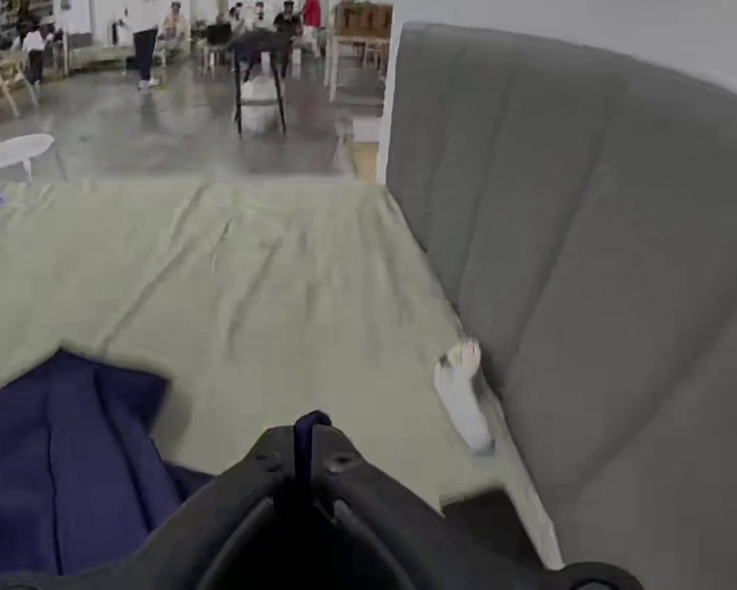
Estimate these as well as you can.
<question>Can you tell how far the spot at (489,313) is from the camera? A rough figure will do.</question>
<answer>I'd say 46 centimeters.</answer>
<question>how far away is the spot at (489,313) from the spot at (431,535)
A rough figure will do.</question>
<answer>Around 42 centimeters, point to point.</answer>
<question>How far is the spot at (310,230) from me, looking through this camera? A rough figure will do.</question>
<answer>Its depth is about 69 centimeters.</answer>
